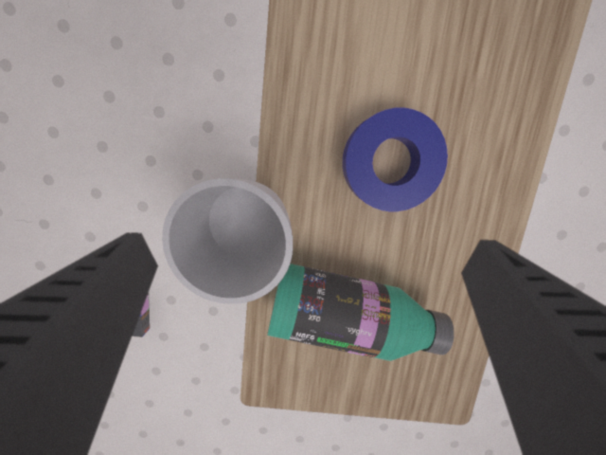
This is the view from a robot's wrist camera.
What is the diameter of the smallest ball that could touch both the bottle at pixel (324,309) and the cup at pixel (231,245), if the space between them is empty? 0.3 centimeters
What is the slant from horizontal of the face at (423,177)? 0°
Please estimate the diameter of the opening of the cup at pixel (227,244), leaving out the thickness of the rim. 6.6 centimeters
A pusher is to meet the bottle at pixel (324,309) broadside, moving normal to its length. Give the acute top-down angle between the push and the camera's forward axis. 13°
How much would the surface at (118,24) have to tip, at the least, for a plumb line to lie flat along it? 90°
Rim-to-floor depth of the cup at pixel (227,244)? 5.7 centimeters
